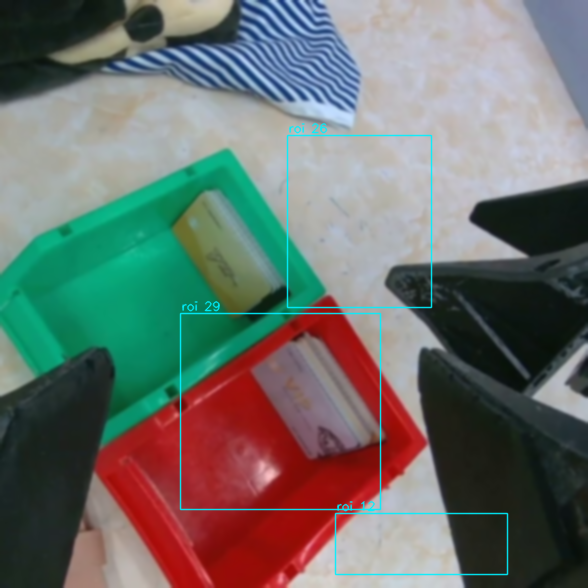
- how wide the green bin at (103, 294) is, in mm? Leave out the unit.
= 120
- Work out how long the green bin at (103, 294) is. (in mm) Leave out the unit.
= 182
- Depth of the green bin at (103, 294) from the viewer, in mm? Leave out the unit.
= 381
